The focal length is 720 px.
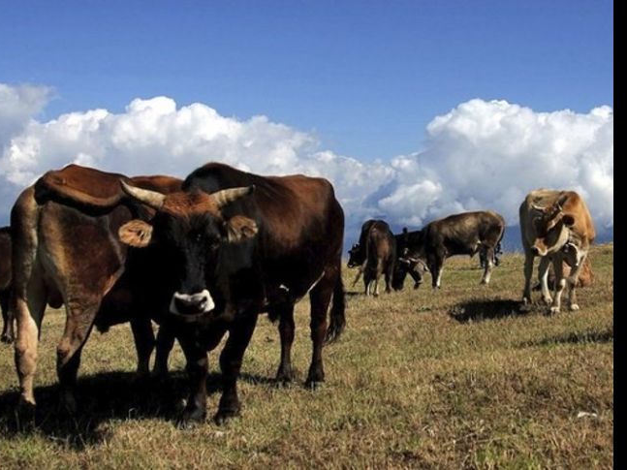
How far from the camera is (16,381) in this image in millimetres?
9632

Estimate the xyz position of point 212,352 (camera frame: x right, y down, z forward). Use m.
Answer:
(-1.69, 1.97, 12.08)

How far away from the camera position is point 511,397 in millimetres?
6738

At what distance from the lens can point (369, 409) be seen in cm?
680

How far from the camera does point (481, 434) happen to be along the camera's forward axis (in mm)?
5720

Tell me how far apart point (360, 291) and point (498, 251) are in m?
8.37

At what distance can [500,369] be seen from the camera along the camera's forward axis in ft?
25.1

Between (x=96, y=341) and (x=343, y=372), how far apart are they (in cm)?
659

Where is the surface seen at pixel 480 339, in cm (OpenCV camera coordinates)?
(262, 164, 1139)

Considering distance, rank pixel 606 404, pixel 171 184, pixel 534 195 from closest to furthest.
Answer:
pixel 606 404
pixel 171 184
pixel 534 195

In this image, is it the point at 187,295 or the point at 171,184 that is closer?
the point at 187,295

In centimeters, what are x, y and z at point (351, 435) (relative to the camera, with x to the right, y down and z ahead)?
(31, 167, 601)

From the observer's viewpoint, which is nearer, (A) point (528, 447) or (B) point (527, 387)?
(A) point (528, 447)

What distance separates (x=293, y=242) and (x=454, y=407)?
2496mm

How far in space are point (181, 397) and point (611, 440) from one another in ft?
14.6

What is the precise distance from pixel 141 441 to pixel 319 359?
3269 millimetres

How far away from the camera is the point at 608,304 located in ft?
46.9

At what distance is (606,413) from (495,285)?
1383 cm

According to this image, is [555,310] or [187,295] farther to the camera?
[555,310]

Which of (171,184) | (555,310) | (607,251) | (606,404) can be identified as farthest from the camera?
(607,251)

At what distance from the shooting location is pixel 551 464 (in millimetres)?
4972

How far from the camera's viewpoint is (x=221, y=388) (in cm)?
881

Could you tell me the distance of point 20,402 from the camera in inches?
291
